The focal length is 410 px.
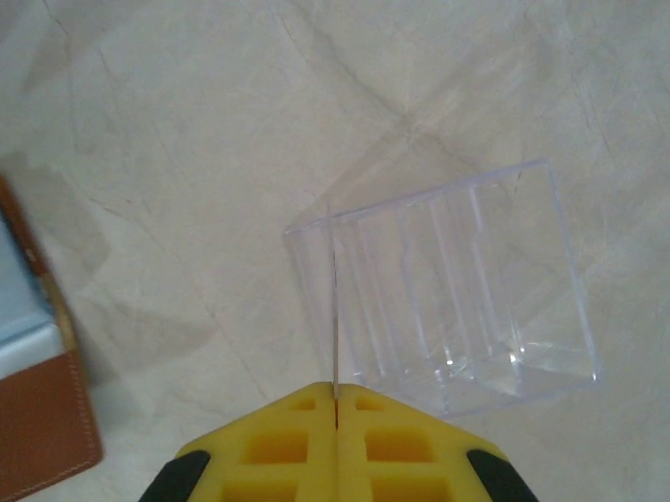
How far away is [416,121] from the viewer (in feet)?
0.763

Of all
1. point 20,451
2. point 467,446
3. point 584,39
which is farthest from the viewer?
point 584,39

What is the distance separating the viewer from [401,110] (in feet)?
0.760

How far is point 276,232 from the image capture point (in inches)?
8.92

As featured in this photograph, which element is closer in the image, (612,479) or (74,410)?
(74,410)

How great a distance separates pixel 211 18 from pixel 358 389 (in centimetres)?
21.8

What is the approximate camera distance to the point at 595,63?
24.2cm

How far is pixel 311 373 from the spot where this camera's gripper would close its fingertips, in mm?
141

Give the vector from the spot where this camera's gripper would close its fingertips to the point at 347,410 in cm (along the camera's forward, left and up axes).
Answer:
(-1.6, -0.2, 0.6)

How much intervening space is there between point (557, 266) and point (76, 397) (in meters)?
0.272

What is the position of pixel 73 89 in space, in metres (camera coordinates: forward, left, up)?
(0.215, 0.135, 0.086)

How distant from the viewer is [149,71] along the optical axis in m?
0.219

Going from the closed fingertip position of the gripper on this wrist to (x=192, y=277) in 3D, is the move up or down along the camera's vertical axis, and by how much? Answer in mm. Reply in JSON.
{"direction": "up", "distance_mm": 21}

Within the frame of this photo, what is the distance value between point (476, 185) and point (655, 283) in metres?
0.128

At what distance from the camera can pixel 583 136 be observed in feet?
0.794

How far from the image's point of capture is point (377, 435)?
7.0cm

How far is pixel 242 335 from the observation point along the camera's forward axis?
226mm

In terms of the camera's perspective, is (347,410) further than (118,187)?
No

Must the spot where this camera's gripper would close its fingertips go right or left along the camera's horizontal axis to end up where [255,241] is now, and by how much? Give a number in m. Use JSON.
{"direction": "left", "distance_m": 0.042}

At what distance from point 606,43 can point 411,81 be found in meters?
0.122

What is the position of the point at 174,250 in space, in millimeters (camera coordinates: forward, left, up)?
(221, 84, 1)

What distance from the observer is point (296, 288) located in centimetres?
22.8

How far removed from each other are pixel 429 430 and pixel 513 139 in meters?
0.214

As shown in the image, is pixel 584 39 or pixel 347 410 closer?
pixel 347 410

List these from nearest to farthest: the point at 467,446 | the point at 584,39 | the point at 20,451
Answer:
1. the point at 467,446
2. the point at 20,451
3. the point at 584,39

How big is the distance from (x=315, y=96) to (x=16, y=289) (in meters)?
0.184

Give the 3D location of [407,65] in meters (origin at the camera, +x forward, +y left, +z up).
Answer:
(0.231, -0.044, 0.106)
